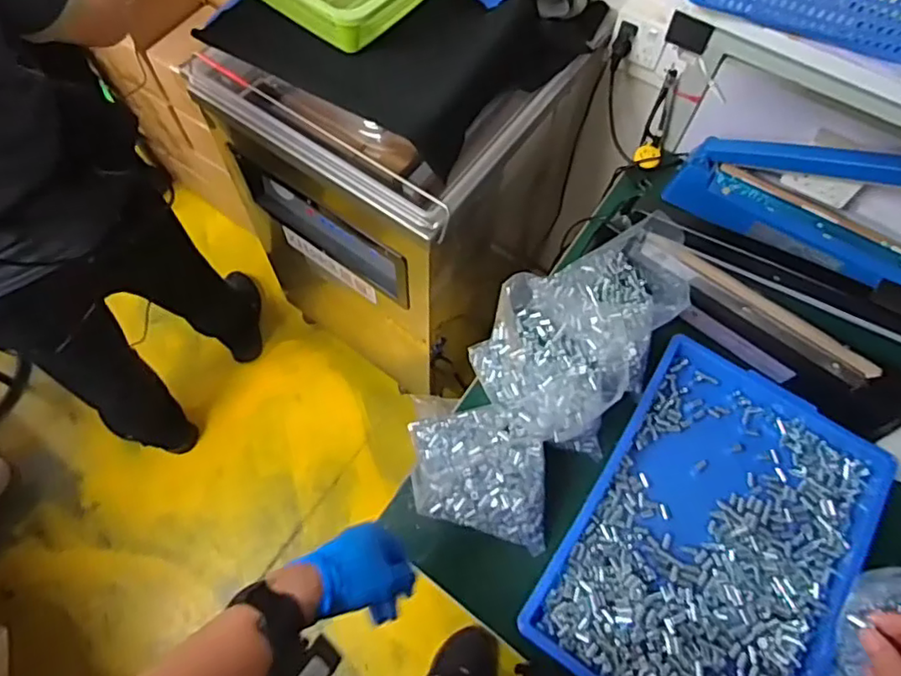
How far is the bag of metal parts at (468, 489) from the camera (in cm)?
72.7
